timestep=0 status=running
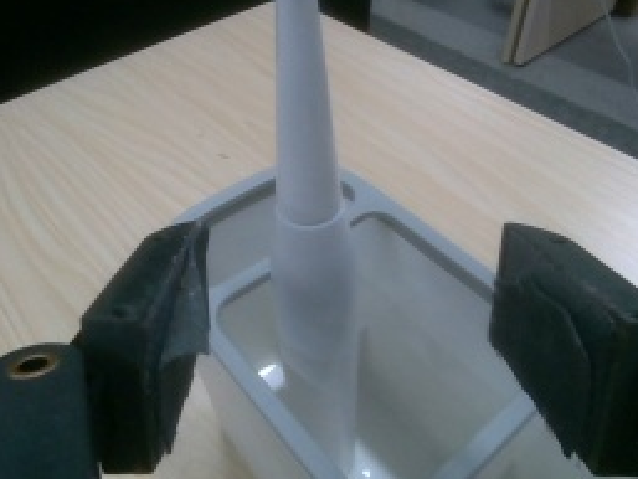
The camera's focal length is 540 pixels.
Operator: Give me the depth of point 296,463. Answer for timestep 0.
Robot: 126 millimeters
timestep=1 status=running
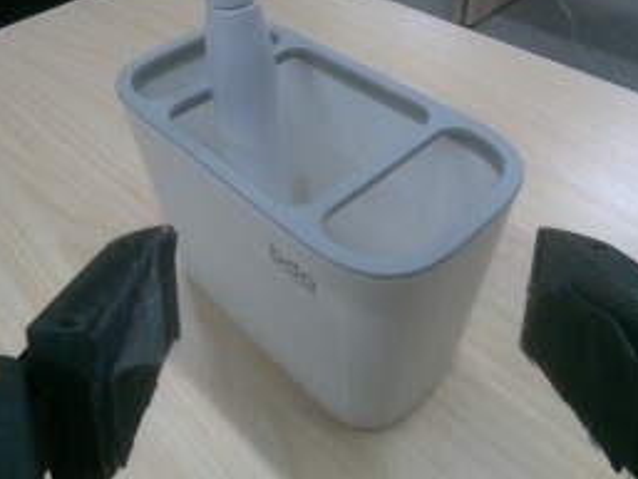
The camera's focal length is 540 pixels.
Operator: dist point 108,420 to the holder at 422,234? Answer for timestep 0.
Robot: 122 millimeters
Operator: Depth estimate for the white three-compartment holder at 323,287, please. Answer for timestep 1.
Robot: 156 millimeters
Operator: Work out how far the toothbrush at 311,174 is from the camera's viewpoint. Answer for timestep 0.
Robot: 117 millimeters
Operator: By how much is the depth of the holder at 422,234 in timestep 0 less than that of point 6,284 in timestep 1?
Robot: 107 millimeters
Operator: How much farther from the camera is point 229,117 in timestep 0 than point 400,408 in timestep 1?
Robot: 183 millimeters
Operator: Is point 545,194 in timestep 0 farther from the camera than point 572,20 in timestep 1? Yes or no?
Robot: no
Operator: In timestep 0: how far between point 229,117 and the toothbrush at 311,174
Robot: 303 millimeters
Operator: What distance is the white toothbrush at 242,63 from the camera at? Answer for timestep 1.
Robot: 170 millimeters
